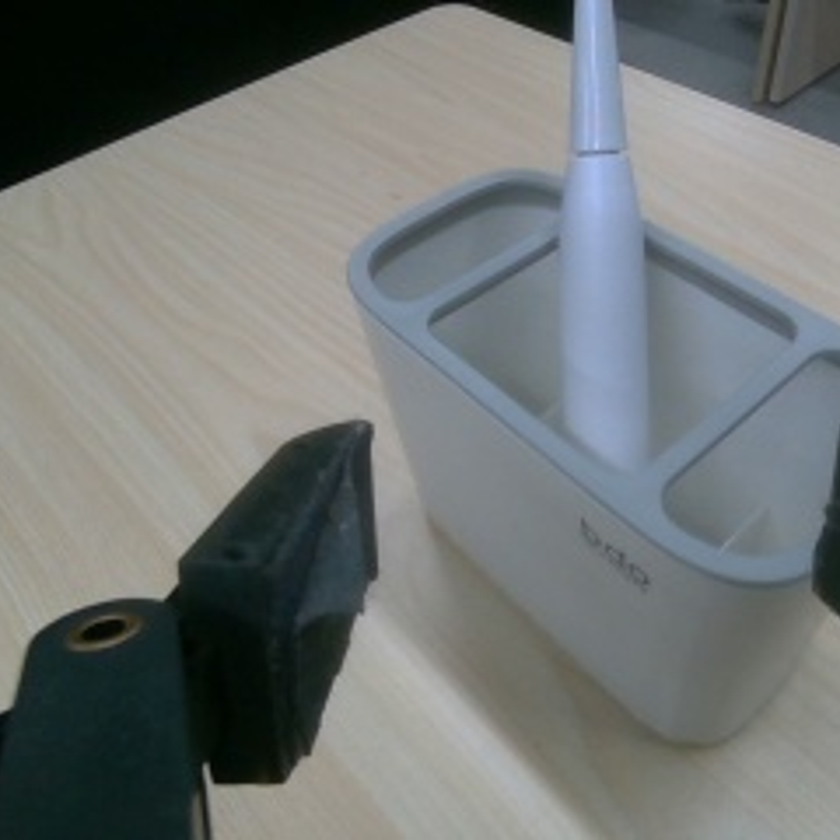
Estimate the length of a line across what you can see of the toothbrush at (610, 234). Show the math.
Real span ≈ 2.1 cm
Opposite edges: (561, 236), (641, 233)
Apparent span = √((641 - 561)² + (236 - 233)²) = 80 px
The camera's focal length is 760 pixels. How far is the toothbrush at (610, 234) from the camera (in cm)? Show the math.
Distance from the camera = focal length · real span / apparent span = 760 · 2.1 / 80 = 19.9 cm
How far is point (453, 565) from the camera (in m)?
0.274
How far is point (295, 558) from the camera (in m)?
0.070
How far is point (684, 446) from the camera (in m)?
0.162
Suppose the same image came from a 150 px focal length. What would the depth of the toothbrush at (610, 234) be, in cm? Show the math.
Distance from the camera = focal length · real span / apparent span = 150 · 2.1 / 80 = 3.9 cm
